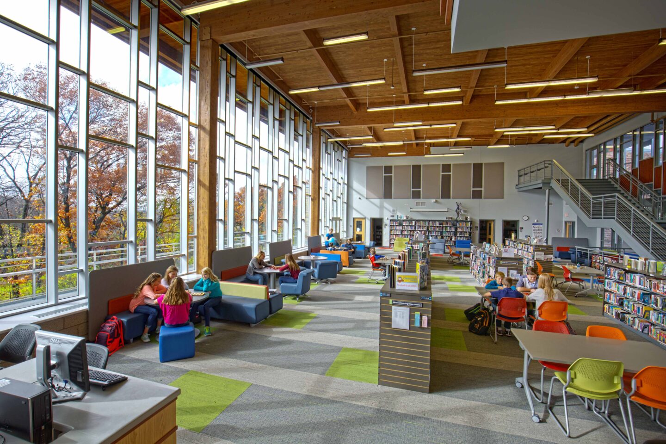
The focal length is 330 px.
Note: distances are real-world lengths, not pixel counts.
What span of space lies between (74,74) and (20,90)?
937 millimetres

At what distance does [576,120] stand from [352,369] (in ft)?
55.9

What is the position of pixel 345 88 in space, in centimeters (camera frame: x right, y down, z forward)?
(45, -494, 1214)

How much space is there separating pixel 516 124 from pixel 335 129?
9150mm

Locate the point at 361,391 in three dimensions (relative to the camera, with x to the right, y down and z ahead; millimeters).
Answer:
(341, 2028, 3943)

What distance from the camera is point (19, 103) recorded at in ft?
14.8

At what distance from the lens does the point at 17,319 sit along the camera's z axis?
14.2 feet

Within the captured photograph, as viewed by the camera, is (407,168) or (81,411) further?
(407,168)

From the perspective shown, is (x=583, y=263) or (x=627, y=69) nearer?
(x=627, y=69)

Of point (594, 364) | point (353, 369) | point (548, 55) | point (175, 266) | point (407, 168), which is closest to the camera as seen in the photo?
point (594, 364)

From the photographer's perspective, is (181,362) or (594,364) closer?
(594,364)

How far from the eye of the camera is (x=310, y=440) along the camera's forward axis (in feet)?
10.0

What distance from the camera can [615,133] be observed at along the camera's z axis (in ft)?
49.5

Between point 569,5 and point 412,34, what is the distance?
203 inches

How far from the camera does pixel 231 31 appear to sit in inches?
297

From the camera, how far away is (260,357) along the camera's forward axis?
4820 mm

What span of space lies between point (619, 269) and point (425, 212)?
46.2 ft

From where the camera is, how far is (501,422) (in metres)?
3.40

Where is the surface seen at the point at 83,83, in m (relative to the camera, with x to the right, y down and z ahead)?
(-3.99, -2.21, 5.25)

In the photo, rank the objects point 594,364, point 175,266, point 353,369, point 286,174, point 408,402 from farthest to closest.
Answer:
point 286,174
point 175,266
point 353,369
point 408,402
point 594,364

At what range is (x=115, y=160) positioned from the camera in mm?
5934

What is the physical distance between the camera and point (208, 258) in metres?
7.74

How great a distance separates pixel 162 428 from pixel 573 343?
4092 mm
